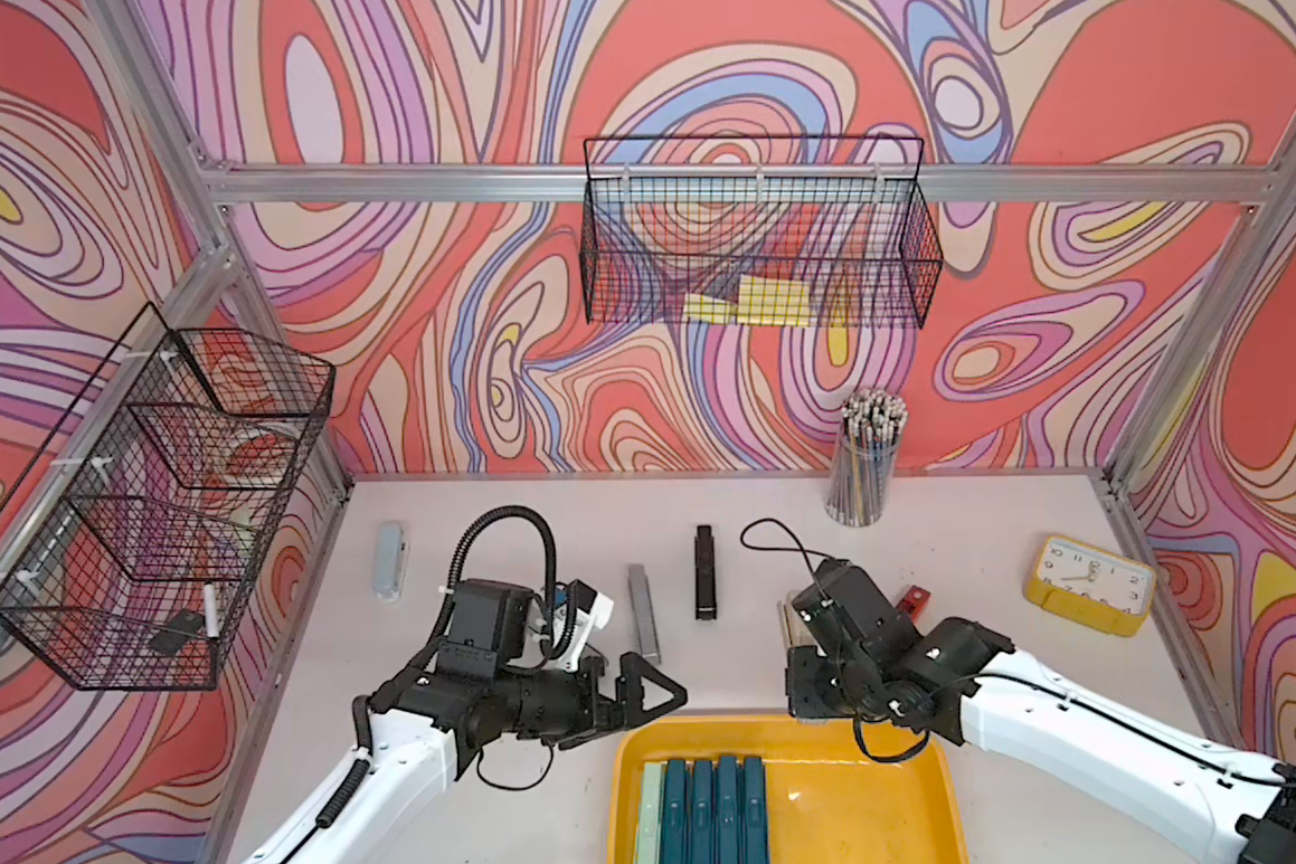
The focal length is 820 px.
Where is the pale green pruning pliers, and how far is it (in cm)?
(650, 779), 89.2 cm
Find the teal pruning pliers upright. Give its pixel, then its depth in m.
(754, 799), 0.869 m
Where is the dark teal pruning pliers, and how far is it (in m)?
(673, 771), 0.910 m
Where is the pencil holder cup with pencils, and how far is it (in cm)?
(873, 421), 103.8 cm
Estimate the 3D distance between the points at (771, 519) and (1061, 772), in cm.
27.7
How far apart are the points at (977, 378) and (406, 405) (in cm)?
80.8
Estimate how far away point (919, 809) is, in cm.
89.5
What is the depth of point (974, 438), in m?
1.227
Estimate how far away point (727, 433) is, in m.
1.223
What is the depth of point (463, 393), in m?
1.160
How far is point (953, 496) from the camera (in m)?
1.215
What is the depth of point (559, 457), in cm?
124.8
